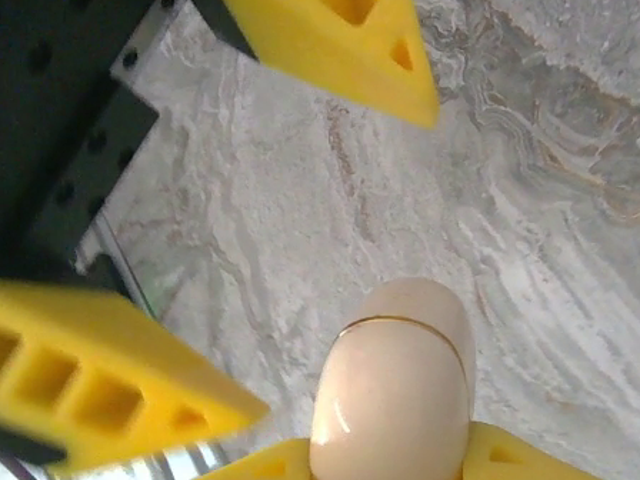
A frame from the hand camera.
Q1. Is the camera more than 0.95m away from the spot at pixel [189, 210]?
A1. nope

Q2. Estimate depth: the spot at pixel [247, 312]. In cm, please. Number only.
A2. 39.0

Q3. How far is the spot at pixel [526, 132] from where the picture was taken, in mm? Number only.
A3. 287

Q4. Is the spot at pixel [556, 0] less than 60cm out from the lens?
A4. yep

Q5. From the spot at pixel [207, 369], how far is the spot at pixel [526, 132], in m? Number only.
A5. 0.230

